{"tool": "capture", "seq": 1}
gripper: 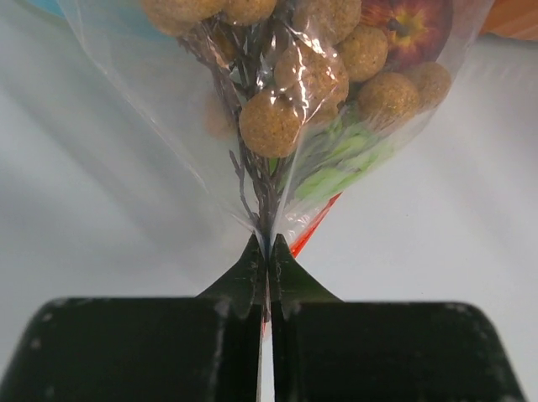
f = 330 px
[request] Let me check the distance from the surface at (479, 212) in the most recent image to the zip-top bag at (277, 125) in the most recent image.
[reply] 21.4 cm
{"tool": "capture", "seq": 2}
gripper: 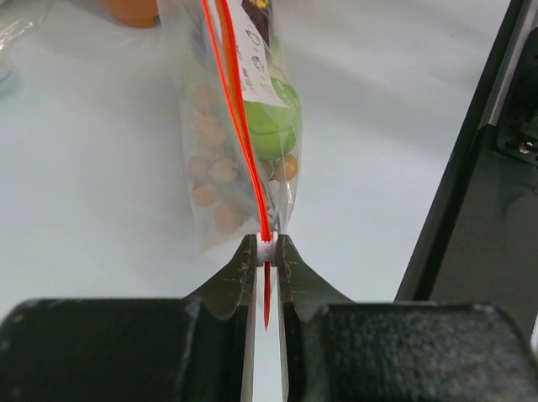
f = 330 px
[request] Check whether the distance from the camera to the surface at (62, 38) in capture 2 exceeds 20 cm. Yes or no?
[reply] yes
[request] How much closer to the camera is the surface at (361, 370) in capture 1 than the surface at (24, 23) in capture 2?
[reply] 38.3 cm
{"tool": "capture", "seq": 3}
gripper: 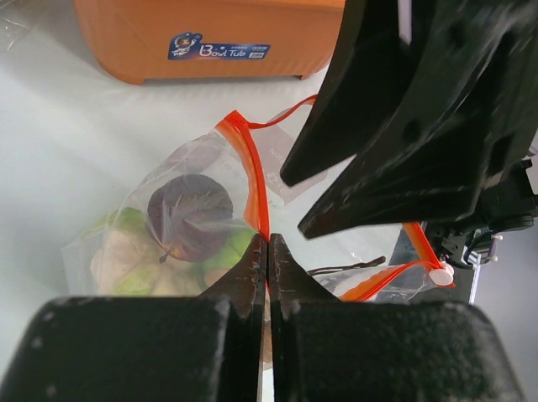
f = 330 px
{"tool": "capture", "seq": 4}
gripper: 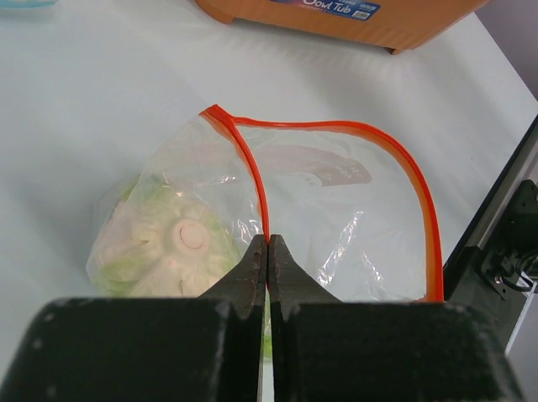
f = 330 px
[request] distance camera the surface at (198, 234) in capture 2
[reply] 36.8 cm
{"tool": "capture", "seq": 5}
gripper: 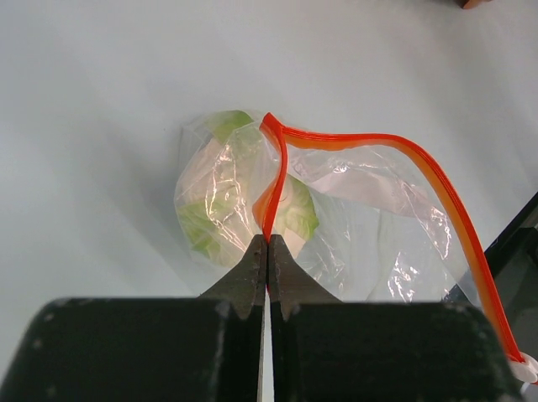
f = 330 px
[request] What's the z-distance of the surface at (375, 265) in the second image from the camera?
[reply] 37.5 cm
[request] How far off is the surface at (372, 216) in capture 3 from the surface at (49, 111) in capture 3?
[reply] 37.4 cm
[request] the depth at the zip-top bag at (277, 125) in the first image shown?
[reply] 10.8 cm
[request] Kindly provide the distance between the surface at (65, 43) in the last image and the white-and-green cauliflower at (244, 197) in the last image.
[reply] 21.7 cm
